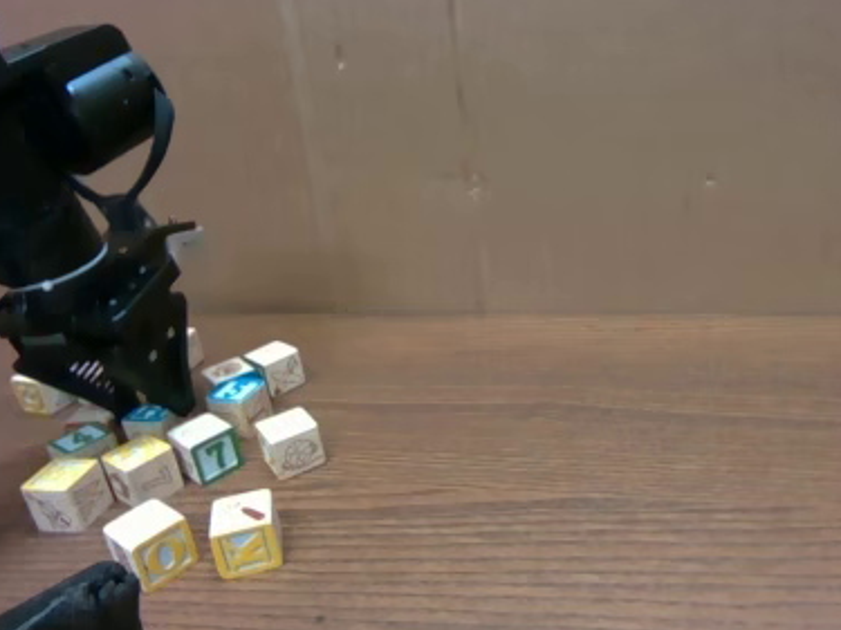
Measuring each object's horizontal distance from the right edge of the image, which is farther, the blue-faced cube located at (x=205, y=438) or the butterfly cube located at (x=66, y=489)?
the butterfly cube
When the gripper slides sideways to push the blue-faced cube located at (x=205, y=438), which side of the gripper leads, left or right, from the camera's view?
left
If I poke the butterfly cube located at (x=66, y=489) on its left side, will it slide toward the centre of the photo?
yes
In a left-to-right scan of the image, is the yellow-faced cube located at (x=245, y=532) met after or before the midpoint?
before
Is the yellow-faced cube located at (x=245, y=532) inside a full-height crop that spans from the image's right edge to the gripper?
no
